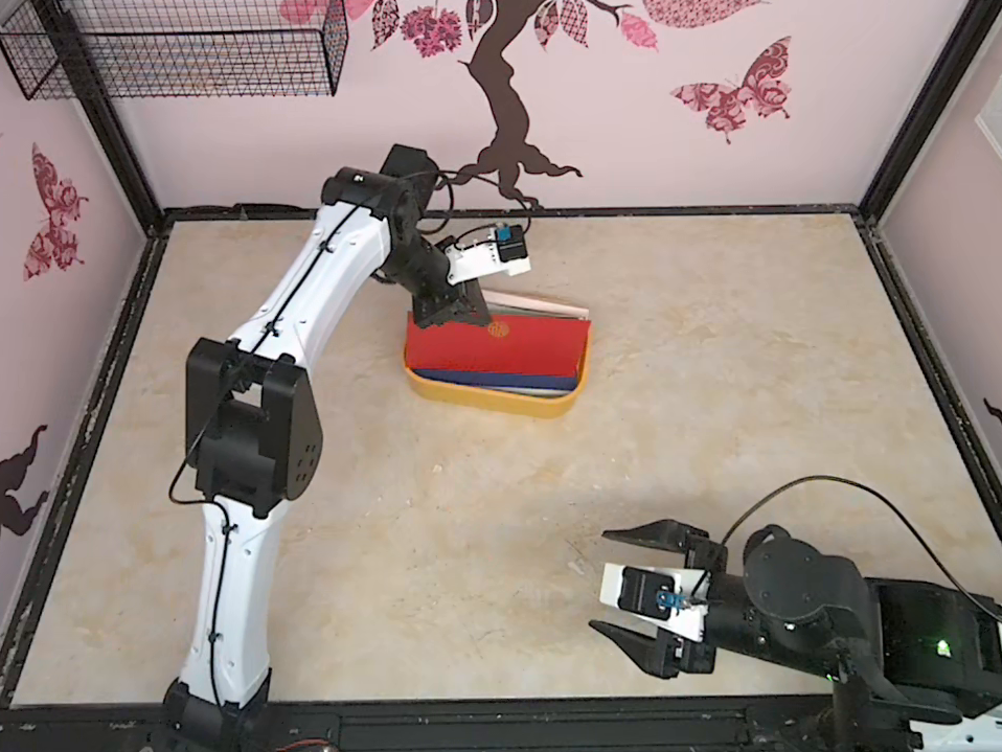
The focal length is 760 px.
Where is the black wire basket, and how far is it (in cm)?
(61, 44), 100.1 cm
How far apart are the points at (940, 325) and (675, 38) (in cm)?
58.1
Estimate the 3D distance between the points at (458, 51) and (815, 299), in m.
0.643
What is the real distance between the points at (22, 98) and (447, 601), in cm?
75.3
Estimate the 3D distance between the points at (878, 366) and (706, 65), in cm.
48.4
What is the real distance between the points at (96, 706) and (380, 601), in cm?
31.2
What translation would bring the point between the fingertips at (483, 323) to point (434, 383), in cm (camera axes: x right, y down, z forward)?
-6.2, 8.0, 5.9
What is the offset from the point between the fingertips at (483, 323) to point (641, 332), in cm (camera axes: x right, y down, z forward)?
22.9, 2.2, 17.8
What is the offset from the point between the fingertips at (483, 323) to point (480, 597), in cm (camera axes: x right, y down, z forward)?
-0.4, 30.6, -5.7
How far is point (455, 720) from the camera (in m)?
0.784
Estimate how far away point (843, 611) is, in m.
0.488
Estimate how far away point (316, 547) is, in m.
0.902
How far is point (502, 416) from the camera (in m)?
0.994
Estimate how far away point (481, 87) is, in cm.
112.8
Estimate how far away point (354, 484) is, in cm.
95.1
